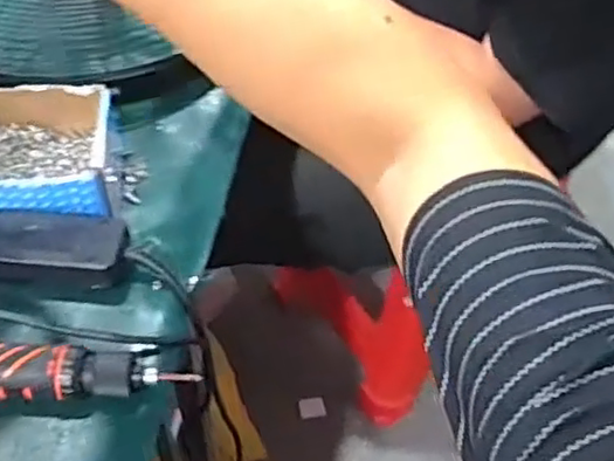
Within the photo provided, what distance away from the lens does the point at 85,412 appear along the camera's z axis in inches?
20.73

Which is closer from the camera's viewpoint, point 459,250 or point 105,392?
point 459,250

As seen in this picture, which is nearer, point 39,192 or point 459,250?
point 459,250

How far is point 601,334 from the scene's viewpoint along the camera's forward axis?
250mm

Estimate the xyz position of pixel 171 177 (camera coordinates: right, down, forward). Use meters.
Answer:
(-0.123, -0.048, 0.672)

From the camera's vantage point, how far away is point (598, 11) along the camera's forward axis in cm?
68.9

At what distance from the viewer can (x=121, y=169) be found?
0.679 m

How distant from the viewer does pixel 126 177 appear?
674 millimetres

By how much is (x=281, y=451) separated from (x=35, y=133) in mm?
804

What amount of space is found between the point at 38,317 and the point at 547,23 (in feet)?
1.727

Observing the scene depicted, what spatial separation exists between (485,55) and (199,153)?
0.283 metres

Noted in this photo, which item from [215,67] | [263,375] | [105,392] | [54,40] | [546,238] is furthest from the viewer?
[263,375]

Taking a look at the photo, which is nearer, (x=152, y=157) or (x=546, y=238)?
(x=546, y=238)

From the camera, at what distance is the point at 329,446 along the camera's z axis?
1.279 m

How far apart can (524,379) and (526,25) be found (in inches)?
20.89

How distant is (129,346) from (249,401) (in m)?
0.786

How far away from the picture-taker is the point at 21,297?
588mm

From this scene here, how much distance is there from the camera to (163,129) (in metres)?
0.704

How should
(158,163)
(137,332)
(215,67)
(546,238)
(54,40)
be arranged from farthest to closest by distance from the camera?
(54,40), (158,163), (137,332), (215,67), (546,238)

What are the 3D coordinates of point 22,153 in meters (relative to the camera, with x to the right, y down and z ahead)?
(-0.253, -0.068, 0.663)

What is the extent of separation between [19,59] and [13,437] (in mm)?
394

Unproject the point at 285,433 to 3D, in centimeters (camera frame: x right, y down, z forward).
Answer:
(-3.7, 36.1, 129.8)

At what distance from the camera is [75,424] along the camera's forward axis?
1.751ft
